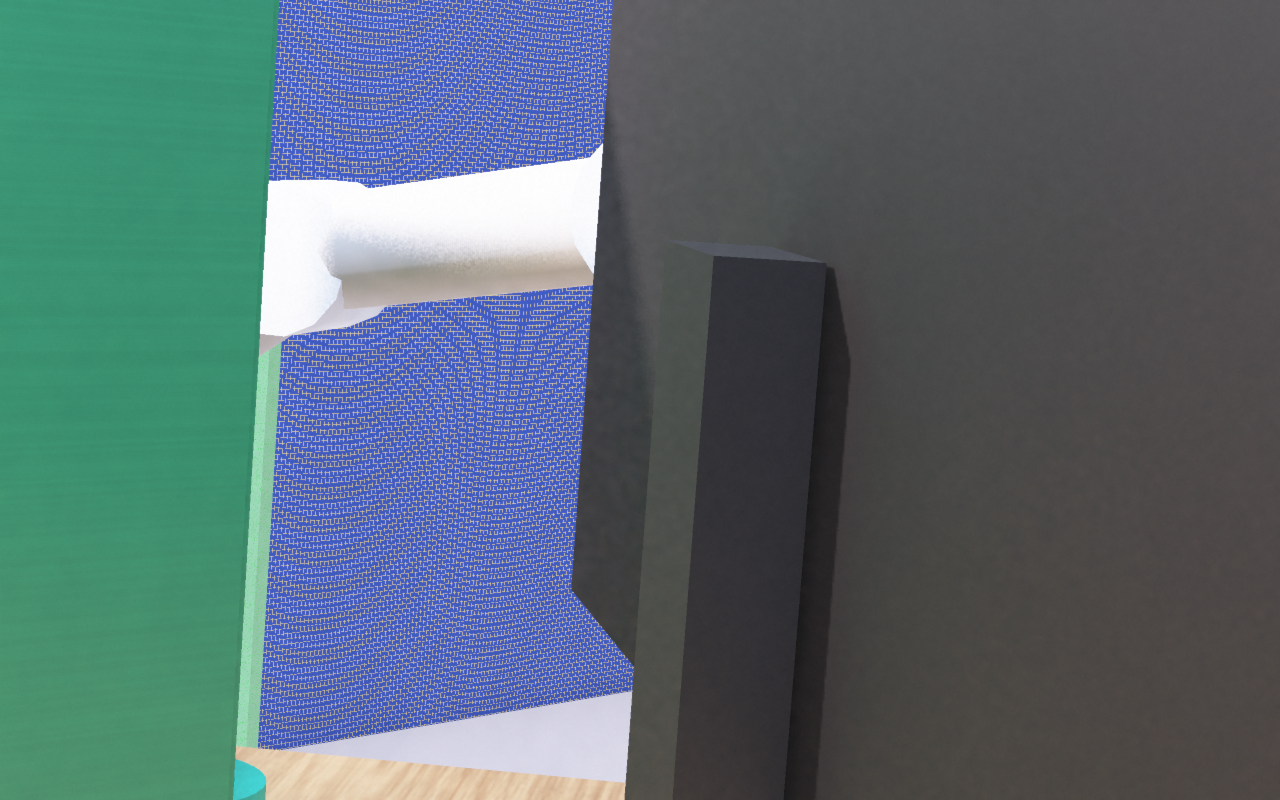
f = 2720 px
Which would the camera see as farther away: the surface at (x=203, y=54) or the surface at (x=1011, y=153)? surface at (x=203, y=54)
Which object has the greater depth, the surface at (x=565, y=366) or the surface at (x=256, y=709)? surface at (x=565, y=366)
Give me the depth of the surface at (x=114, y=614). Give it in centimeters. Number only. 92.3
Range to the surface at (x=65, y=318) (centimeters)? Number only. 89.6
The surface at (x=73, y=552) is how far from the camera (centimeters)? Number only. 90.9
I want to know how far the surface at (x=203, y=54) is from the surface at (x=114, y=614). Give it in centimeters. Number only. 19.2
